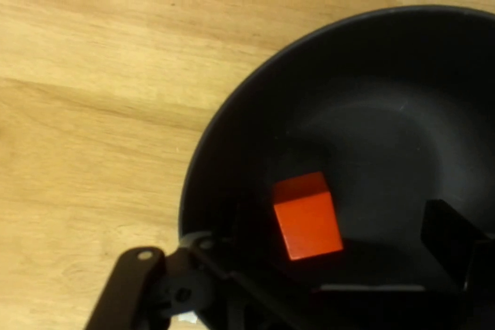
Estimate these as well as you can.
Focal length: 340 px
### How long is the red block near [309, 224] in actual size?
[1] 2.2 cm
[2] 4.3 cm
[3] 15.7 cm
[4] 8.2 cm
2

### The red block near [309, 224] width?
[1] 4.7 cm
[2] 2.8 cm
2

### The black bowl near [371, 140] and the red block near [309, 224]: distance?
[1] 5.9 cm
[2] 9.8 cm
1

